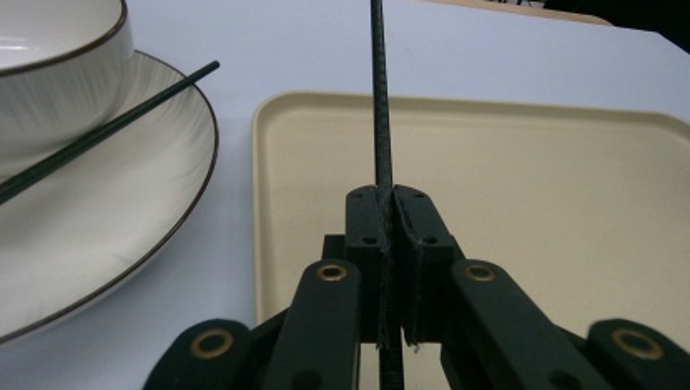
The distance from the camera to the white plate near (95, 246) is 5.9 inches.
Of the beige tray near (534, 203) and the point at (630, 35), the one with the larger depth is the point at (630, 35).
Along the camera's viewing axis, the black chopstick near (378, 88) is 4.9 inches out.
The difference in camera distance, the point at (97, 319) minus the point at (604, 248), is -2.9 inches.
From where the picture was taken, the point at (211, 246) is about 6.5 inches away.
